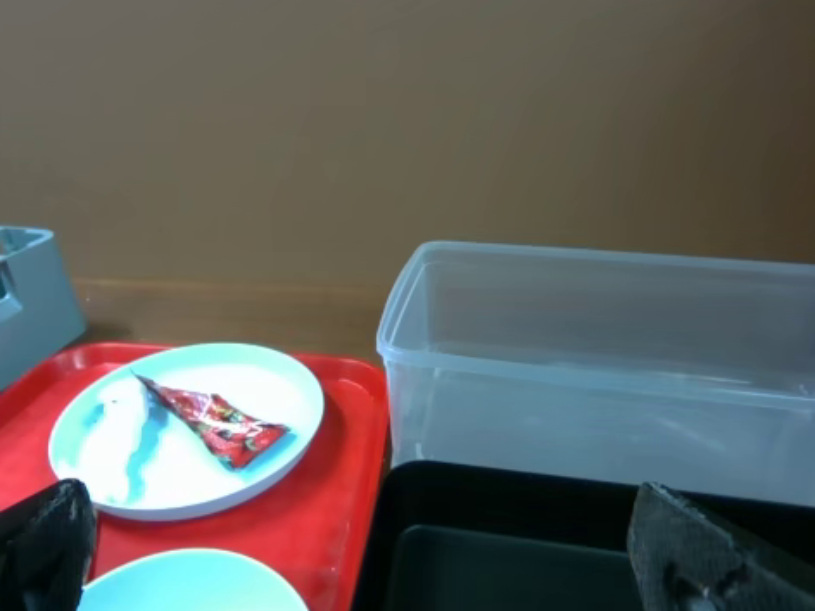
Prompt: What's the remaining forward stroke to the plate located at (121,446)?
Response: 238 millimetres.

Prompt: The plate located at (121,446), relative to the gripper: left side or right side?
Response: Left.

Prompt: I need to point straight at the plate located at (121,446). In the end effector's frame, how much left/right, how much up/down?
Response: 167 millimetres to the left and 179 millimetres down.

